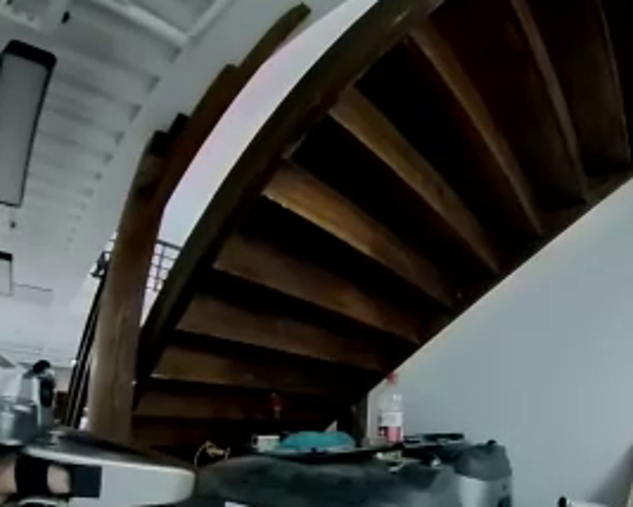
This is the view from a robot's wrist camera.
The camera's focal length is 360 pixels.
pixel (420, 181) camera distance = 1.23 m.
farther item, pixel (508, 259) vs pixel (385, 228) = Pixel (508, 259).
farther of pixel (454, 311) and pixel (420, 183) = Pixel (454, 311).
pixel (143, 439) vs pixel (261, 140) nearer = Pixel (261, 140).
